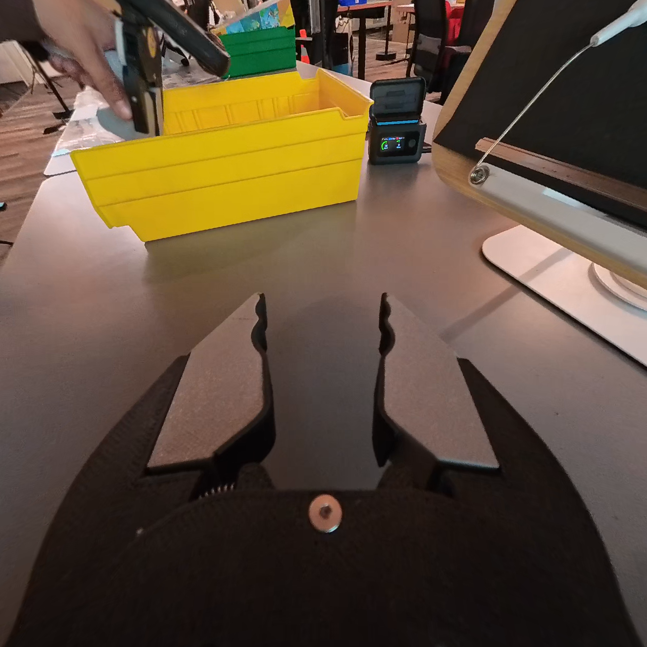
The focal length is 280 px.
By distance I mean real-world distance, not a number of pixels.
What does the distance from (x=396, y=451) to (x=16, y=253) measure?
0.47m

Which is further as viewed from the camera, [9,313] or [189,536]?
[9,313]

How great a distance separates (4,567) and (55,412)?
86mm

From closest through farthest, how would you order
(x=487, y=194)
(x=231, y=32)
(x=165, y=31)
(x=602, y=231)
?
(x=602, y=231) < (x=487, y=194) < (x=165, y=31) < (x=231, y=32)

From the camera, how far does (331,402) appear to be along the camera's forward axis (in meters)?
0.19

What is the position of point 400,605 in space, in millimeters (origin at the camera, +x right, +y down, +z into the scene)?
(11, 40, 40)

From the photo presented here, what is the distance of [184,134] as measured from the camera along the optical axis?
0.829 ft

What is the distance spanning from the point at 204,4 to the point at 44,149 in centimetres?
255.4

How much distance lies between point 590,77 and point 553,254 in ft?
0.48

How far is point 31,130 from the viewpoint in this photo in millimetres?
3514

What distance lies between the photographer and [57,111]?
3817mm

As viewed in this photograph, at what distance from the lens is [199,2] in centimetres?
333.3

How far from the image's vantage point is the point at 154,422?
0.230 ft

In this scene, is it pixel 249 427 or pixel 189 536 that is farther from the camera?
pixel 249 427

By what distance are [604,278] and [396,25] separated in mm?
7077

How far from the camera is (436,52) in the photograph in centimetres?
190.0

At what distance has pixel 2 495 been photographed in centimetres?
16.4

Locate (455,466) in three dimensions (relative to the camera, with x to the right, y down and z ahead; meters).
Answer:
(0.029, 0.032, 0.062)

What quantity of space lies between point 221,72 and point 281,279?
263mm

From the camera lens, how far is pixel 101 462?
6.1cm

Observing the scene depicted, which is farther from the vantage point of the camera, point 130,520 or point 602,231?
point 602,231

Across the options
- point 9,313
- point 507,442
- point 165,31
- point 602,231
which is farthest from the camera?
point 165,31

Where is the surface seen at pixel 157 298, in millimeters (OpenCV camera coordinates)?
(-156, -23, 264)
